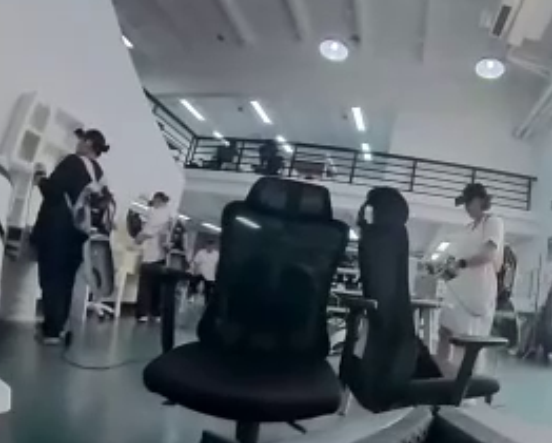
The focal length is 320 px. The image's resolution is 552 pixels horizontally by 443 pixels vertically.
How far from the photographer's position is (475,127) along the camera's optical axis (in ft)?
19.53

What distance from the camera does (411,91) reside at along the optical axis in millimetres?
6571

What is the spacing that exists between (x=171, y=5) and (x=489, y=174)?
26.185 feet

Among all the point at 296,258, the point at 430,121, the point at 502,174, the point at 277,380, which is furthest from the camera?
the point at 430,121

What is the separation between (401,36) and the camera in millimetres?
6217

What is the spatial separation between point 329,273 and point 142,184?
13.664ft

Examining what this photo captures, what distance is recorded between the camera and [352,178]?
22.496 ft

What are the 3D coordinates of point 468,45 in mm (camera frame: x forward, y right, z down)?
(5382, 3574, -3827)

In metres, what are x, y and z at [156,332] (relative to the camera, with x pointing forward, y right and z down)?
(3.551, -1.321, 1.126)

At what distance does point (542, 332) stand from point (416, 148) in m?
4.58

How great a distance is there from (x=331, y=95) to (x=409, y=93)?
69.94 inches

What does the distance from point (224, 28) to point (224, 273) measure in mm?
7823

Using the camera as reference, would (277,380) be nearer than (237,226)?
Yes

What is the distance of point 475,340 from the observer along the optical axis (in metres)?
0.91

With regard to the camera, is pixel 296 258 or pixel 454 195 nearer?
pixel 296 258

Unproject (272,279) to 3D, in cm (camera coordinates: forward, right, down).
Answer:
(127.4, -1.7, 22.0)

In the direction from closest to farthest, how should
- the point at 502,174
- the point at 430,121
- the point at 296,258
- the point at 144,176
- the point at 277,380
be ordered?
1. the point at 277,380
2. the point at 296,258
3. the point at 144,176
4. the point at 502,174
5. the point at 430,121

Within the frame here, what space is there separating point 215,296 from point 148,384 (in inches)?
20.03

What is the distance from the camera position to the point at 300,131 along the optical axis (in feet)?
27.25

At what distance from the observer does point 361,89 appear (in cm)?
702.1

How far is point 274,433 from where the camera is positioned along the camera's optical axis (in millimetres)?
1329

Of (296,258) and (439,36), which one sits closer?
(296,258)

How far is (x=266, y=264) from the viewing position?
50.96 inches
